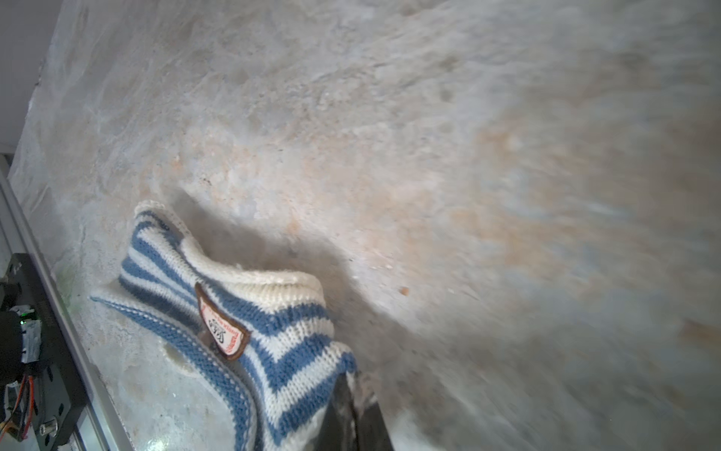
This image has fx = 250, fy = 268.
dist the spot at <490, 388> to the spot at <170, 255>, in millimeters? No need to be exact.
approx. 174 mm
If I drew a straight line from the spot at <113, 43> to the spot at <462, 265>, how long would it be, in millimeters? No need to be exact.
approx. 352 mm
hey which is further back, the spot at <319, 274> or the spot at <468, 123>
the spot at <319, 274>
